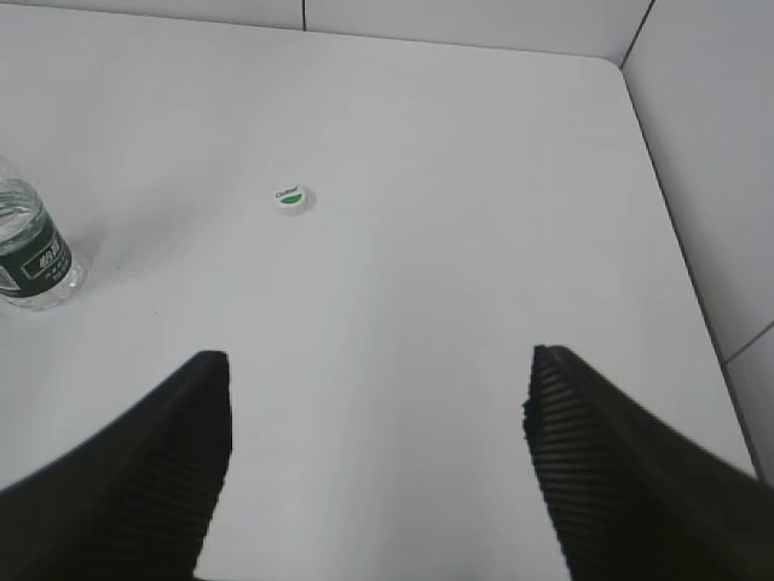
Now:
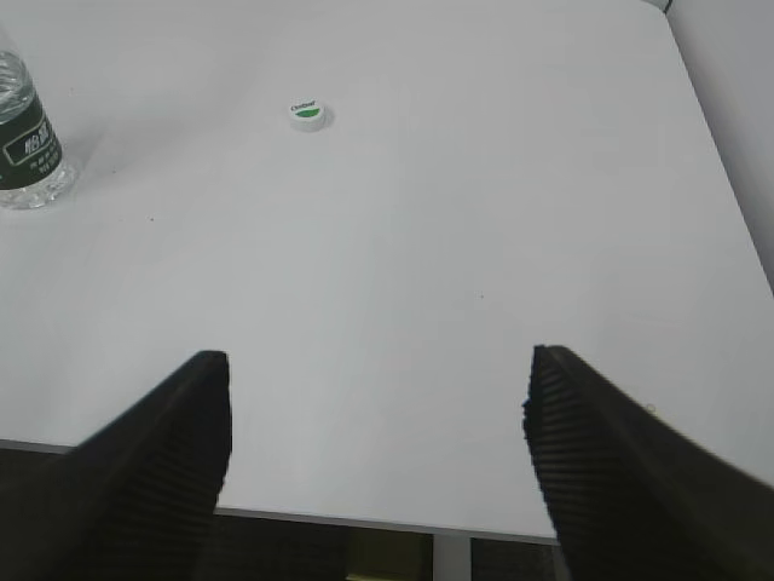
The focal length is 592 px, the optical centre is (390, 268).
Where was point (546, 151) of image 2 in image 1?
[509, 220]
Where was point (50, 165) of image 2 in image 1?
[62, 272]
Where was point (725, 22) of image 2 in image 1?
[671, 84]
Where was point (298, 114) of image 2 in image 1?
[282, 201]
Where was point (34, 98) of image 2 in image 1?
[45, 222]
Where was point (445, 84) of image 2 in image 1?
[416, 157]
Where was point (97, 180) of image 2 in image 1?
[104, 277]
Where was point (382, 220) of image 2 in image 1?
[362, 299]
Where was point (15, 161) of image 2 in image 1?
[32, 275]
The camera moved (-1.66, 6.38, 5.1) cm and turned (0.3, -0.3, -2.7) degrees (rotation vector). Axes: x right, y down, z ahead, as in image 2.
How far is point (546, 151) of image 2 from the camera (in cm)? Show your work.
Match in image 1: (509, 220)
Lens distortion: small
Corrected for the turn = (509, 220) rotated by (-0.3, 0.3, 2.7) degrees = (514, 229)
Parallax in y = 229 - 151 = 78 px
Pixels from centre = 229 - 268 = -39 px
Depth = (focal length × move down - pixels from centre × move ahead) / parallax = (592 × 6.38 - (-39) × 5.1) / 78 = (3776.96 - (-198.9)) / 78 = 3975.86 / 78 = 51.0 cm
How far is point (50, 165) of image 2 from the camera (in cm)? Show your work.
Match in image 1: (62, 272)
Lens distortion: small
Corrected for the turn = (62, 272) rotated by (-0.3, 0.3, 2.7) degrees = (66, 260)
Parallax in y = 260 - 165 = 95 px
Pixels from centre = 260 - 268 = -8 px
Depth = (focal length × move down - pixels from centre × move ahead) / parallax = (592 × 6.38 - (-8) × 5.1) / 95 = (3776.96 - (-40.8)) / 95 = 3817.76 / 95 = 40.2 cm
